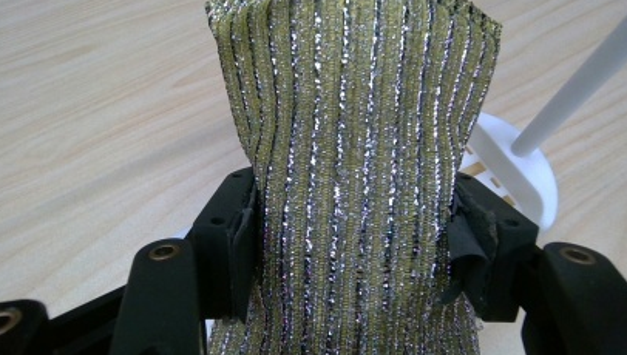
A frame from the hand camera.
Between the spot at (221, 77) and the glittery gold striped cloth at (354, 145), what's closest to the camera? the glittery gold striped cloth at (354, 145)
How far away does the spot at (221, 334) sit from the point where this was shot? 82 mm
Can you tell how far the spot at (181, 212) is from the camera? 159 mm
